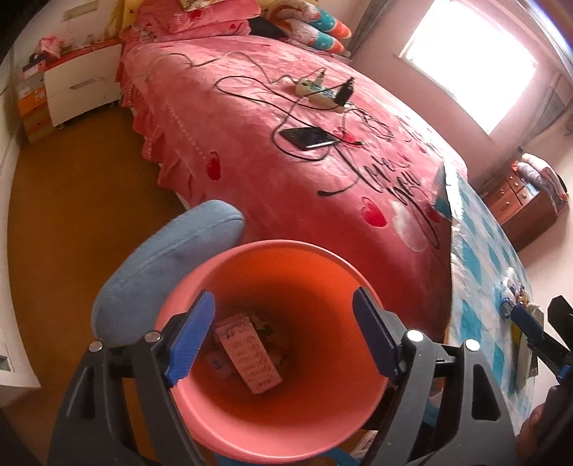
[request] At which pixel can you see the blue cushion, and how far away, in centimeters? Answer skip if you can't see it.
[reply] (161, 272), 19 centimetres
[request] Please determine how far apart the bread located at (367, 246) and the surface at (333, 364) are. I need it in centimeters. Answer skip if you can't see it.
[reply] skip
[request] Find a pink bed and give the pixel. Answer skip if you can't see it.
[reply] (286, 179)
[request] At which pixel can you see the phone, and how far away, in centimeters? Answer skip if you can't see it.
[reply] (308, 138), 40 centimetres
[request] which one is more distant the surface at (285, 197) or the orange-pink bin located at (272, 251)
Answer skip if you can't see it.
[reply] the surface at (285, 197)
